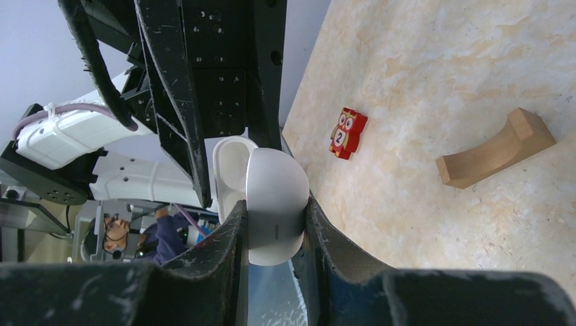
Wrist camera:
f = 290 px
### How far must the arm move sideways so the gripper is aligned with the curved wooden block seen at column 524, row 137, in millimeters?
Estimate: 163 mm to the right.

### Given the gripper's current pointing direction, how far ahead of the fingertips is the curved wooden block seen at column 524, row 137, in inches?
About 2.3 in, forward only.

